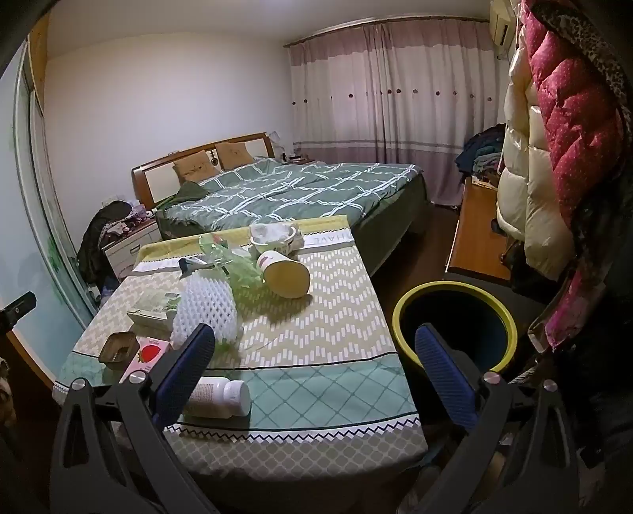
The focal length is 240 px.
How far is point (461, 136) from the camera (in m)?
2.232
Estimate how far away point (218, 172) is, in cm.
244.3
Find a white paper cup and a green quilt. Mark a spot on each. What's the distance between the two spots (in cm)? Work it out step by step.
White paper cup: at (287, 277), depth ~ 37.4 cm
Green quilt: at (264, 191), depth ~ 174.0 cm
Difference across the image ~ 61.8 cm
Depth difference = 174.0 - 37.4 = 136.6 cm
Straight-line distance = sqrt(difference across the image**2 + depth difference**2) = sqrt(61.8**2 + 136.6**2) = 149.9 cm
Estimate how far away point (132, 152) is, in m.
1.818
